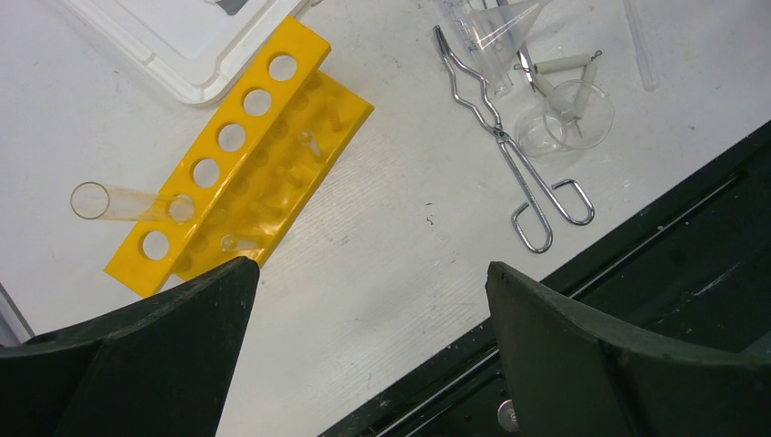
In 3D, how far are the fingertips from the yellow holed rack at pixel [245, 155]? 17.6 centimetres
